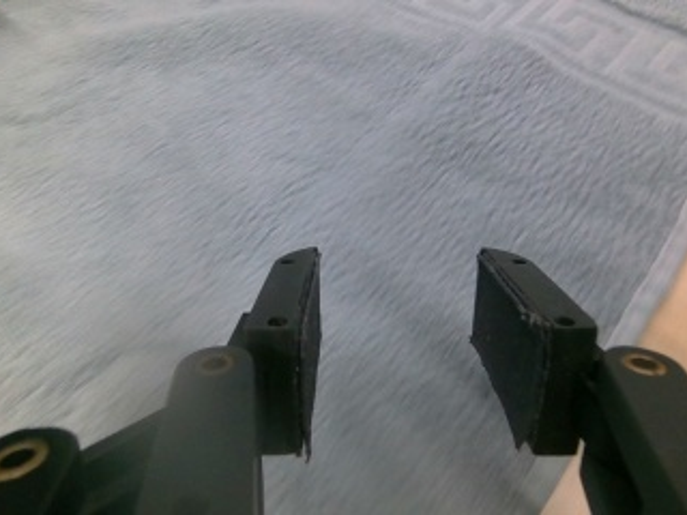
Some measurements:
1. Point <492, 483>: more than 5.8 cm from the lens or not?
yes
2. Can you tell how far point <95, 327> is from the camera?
16.3 cm
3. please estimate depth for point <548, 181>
16.7 cm
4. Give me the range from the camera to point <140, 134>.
21.1 cm
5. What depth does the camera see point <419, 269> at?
15.7 cm
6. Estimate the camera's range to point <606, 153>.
16.9 cm
